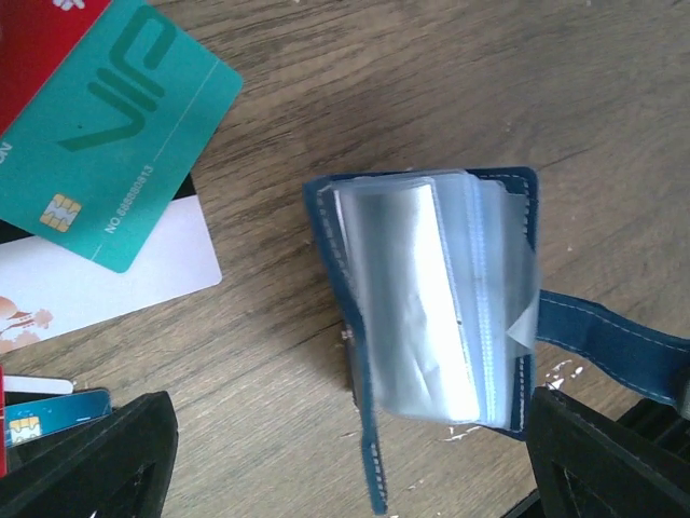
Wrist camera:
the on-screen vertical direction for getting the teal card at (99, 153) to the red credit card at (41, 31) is up
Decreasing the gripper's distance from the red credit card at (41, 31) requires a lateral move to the left.
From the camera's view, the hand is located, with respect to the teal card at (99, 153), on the right.
